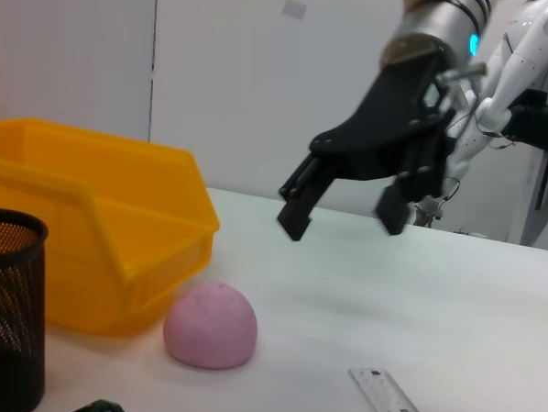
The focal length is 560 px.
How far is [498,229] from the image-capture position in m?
2.315

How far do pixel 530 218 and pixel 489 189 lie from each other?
0.250m

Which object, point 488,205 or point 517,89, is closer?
point 517,89

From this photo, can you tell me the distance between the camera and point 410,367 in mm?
429

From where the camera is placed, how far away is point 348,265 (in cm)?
61.1

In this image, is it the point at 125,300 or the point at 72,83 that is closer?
the point at 125,300

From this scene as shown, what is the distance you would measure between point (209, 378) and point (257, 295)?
137 millimetres

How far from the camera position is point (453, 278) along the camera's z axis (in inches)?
24.10

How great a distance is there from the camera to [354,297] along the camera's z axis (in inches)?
21.08

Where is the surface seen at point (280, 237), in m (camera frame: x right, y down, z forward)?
(0.008, 0.038, 0.672)

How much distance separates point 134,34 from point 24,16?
224 millimetres

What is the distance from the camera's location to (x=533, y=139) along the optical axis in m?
1.939

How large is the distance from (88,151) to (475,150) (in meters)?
1.625

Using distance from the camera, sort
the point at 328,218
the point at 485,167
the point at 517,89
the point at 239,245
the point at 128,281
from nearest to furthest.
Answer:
the point at 128,281 → the point at 239,245 → the point at 328,218 → the point at 517,89 → the point at 485,167

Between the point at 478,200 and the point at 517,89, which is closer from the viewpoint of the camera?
the point at 517,89

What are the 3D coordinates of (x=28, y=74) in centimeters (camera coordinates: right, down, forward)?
(-24.7, -13.2, 56.3)

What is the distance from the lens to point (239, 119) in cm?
81.5

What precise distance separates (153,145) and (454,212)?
6.723ft

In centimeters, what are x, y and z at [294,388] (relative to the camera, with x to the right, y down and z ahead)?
(1.4, 12.4, 38.3)

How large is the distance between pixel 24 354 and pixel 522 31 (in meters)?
1.930

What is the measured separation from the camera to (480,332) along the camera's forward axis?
501 mm

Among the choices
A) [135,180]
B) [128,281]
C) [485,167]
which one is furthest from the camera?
[485,167]

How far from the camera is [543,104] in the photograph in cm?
195.4
